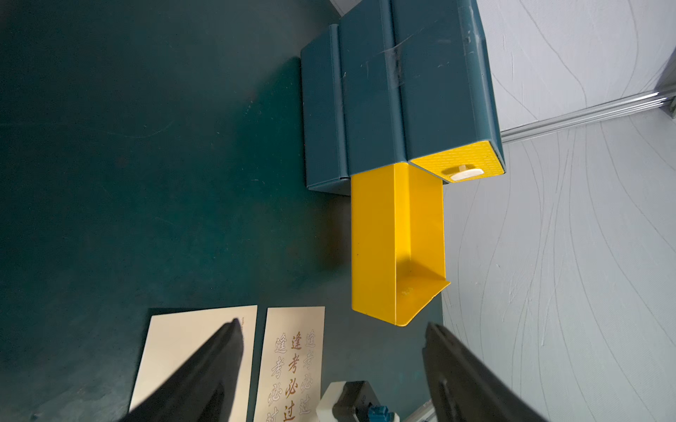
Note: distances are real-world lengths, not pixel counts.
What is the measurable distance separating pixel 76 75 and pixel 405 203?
40.5cm

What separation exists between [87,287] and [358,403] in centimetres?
23.8

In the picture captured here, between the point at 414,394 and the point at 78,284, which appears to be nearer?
the point at 78,284

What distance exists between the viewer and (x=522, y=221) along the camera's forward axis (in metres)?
0.70

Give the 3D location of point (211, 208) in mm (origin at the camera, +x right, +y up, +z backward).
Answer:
(-120, -2, -232)

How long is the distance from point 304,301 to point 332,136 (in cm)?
20.2

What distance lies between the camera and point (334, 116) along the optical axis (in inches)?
11.97

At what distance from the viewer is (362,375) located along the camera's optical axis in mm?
376

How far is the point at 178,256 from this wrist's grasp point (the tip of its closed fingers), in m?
0.17

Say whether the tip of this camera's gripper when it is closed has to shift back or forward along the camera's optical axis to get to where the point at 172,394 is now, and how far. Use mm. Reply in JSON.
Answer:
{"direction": "back", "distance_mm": 30}

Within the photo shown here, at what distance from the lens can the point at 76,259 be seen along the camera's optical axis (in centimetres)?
16.0

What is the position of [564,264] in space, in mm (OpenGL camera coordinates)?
(604, -146, -620)

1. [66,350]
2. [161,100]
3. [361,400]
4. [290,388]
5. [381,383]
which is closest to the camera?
[66,350]

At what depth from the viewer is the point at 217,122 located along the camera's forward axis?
0.25 metres

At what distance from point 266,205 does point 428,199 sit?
10.67 inches

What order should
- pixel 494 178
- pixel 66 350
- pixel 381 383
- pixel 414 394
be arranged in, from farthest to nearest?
pixel 494 178
pixel 414 394
pixel 381 383
pixel 66 350

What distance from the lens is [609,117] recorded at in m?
0.64

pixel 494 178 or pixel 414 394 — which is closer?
pixel 414 394

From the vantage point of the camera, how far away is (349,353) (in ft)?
1.18

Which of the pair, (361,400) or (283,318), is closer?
(361,400)

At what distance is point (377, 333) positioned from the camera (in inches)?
16.74

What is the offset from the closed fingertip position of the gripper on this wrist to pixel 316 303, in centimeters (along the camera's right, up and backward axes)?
(-2.4, -7.4, -22.6)

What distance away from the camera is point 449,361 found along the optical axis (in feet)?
0.25

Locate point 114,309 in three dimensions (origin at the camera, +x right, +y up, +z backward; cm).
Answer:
(-15.8, -7.0, -17.0)

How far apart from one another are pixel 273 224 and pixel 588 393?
793 mm

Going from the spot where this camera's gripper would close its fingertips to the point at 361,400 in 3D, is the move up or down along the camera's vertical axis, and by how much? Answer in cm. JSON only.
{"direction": "down", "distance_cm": 12.8}

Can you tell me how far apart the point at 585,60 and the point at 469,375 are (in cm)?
77.5
